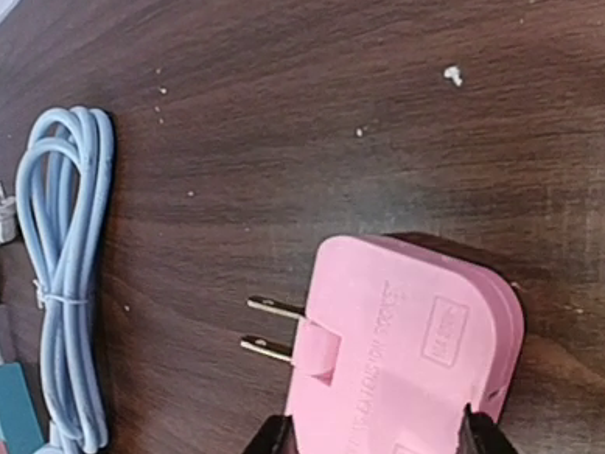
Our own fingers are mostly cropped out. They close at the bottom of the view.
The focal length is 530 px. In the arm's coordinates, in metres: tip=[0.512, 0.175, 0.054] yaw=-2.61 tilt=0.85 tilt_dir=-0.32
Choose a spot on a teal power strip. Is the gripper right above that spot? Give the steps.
Teal power strip: pixel (6, 403)
Where the gripper would land: (433, 414)
Offset right in the image ~ -0.341 m
Offset up in the image ~ -0.078 m, ignoring height (the point only appears above the landing spot because of the viewpoint)
Image right, in the arm's axes = (cos(yaw), sin(yaw)) = (cos(-2.61), sin(-2.61)) = (-0.862, -0.507)
Image up, in the arm's axes = (-sin(yaw), cos(yaw)) = (0.507, -0.862)
Move = offset right * image right + offset up * image up = -0.341 * (-0.862, -0.507) + (-0.078) * (0.507, -0.862) = (0.254, 0.240) m
New position = tip + move = (0.512, 0.175) + (0.254, 0.240) = (0.766, 0.415) m
Length of the move = sqrt(0.254**2 + 0.240**2) = 0.349 m
Lined up (within 0.02 m)? 0.349 >= 0.02, so no
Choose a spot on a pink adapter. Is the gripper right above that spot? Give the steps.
Pink adapter: pixel (411, 331)
Where the gripper would land: (433, 414)
Offset right in the image ~ -0.005 m
Offset up in the image ~ 0.019 m
Image right, in the arm's axes = (cos(yaw), sin(yaw)) = (cos(-2.61), sin(-2.61)) = (-0.862, -0.507)
Image up, in the arm's axes = (-sin(yaw), cos(yaw)) = (0.507, -0.862)
Move = offset right * image right + offset up * image up = -0.005 * (-0.862, -0.507) + 0.019 * (0.507, -0.862) = (0.014, -0.014) m
New position = tip + move = (0.512, 0.175) + (0.014, -0.014) = (0.526, 0.161) m
Length of the move = sqrt(0.014**2 + (-0.014)**2) = 0.01980 m
Lined up (within 0.02 m)? 0.01980 < 0.02, so yes
